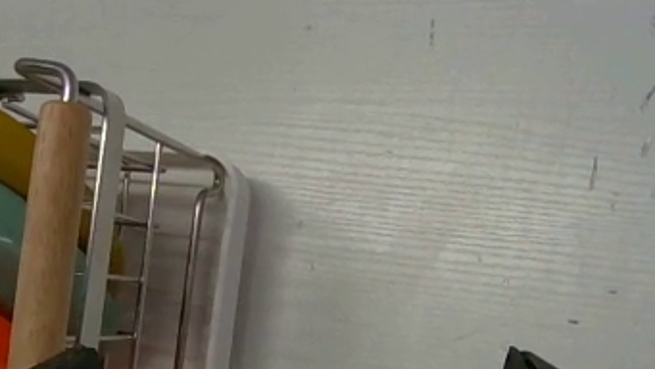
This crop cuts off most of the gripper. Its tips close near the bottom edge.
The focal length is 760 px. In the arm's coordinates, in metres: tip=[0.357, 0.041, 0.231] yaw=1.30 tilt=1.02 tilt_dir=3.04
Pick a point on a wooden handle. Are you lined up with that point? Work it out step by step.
Wooden handle: at (60, 150)
Where the gripper would land if it went straight down: (440, 364)
Error right in the image ≈ -0.084 m
Error up in the image ≈ 0.060 m
Image right, in the arm's axes = (cos(yaw), sin(yaw)) = (cos(1.30), sin(1.30)) = (0.267, 0.964)
Image up, in the arm's axes = (-sin(yaw), cos(yaw)) = (-0.964, 0.267)
Move = error right × image right + error up × image up = -0.084 × (0.267, 0.964) + 0.060 × (-0.964, 0.267) = (-0.080, -0.065) m
New position = tip + move = (0.357, 0.041) + (-0.080, -0.065) = (0.277, -0.024) m
Distance to move = √((-0.080)² + (-0.065)²) = 0.103 m
Lined up (within 0.02 m)? 0.103 ≥ 0.02, so no
